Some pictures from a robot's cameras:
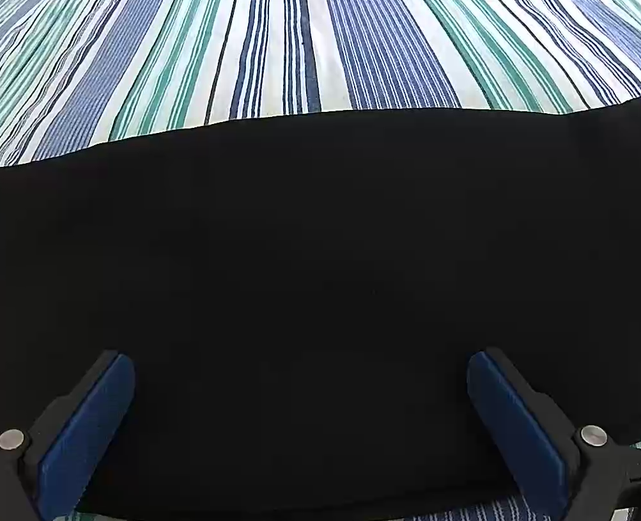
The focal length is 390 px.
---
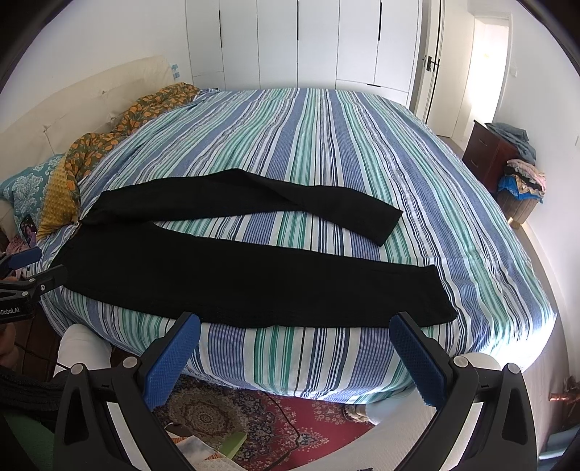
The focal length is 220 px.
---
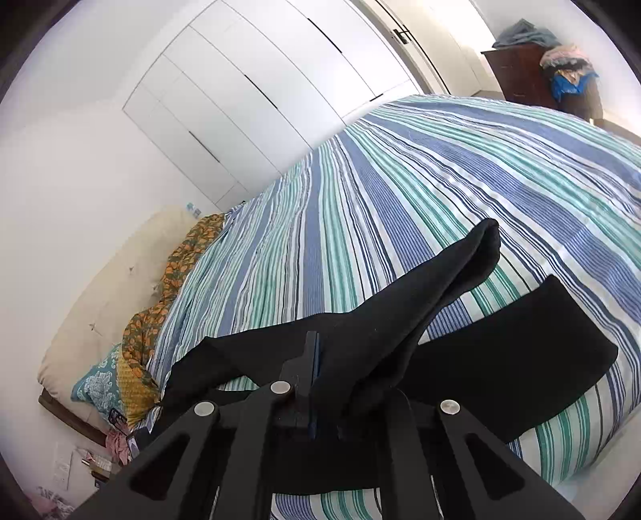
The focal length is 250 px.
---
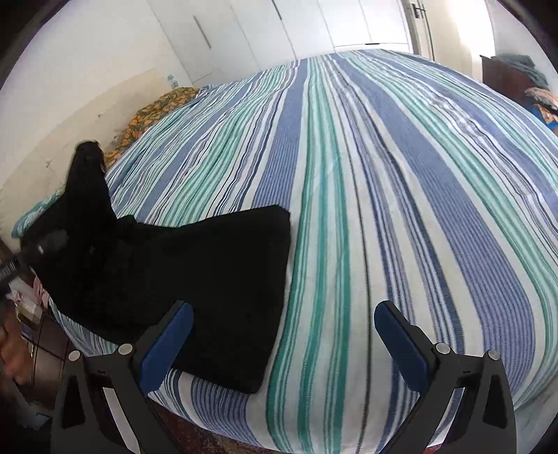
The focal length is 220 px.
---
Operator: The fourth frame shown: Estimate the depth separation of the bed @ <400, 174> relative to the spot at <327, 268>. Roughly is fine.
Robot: About 5 centimetres further away.
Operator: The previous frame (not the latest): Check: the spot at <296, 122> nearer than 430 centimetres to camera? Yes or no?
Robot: Yes.
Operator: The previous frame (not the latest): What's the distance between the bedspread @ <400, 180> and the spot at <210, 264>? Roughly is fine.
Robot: About 103 centimetres apart.
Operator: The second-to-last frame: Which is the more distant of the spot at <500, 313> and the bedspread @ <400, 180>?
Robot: The bedspread @ <400, 180>, it's more distant.
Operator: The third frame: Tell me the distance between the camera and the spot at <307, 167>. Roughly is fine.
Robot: Roughly 133 centimetres.
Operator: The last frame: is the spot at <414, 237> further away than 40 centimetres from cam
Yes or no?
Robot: No.
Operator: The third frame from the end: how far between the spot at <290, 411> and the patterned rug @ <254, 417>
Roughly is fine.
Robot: It comes to 12 centimetres.
